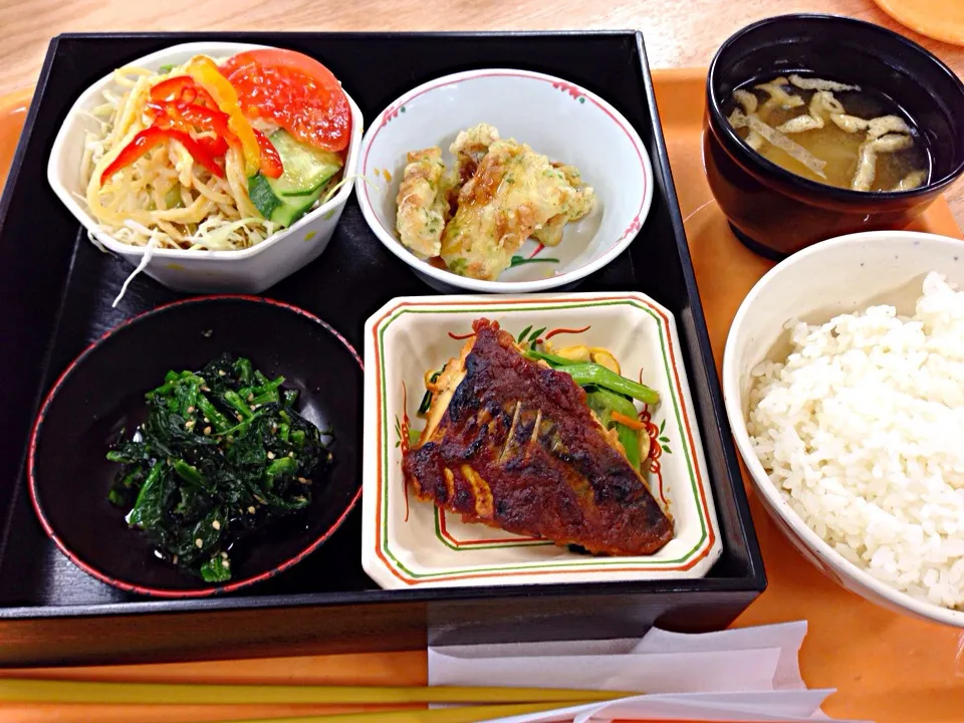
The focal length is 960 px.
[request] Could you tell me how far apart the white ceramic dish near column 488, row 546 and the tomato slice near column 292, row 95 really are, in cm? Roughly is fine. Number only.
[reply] 19
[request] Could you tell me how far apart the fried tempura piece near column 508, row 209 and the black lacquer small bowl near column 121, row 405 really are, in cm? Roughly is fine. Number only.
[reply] 17
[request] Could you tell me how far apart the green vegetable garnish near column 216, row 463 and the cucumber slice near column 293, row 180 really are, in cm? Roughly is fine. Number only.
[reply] 11
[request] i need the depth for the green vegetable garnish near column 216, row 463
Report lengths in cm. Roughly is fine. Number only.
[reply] 34
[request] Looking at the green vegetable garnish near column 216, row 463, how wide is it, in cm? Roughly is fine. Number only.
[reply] 8
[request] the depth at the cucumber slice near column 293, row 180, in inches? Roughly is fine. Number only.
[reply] 15
